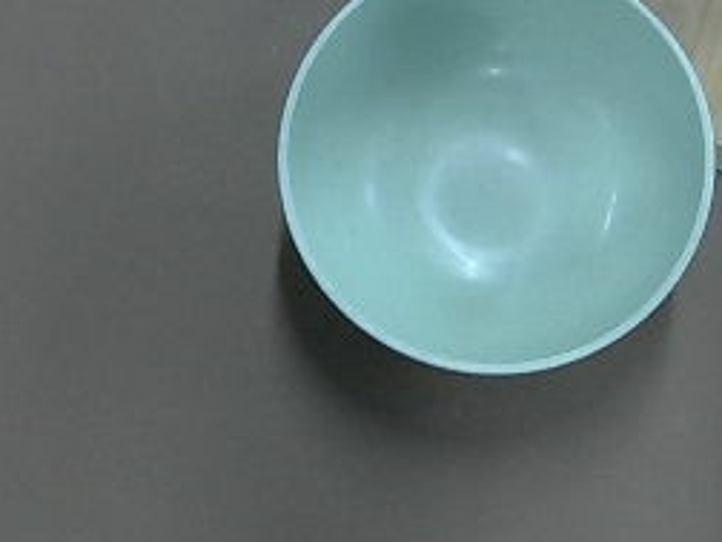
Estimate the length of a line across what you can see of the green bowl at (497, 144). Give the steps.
Real size: about 13.4 cm
Edge pixels: (279, 160), (711, 160)
Apparent size = 711 - 279 = 432 px
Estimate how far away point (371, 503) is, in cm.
44.4
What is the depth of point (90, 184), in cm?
46.8
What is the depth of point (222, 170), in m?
0.469
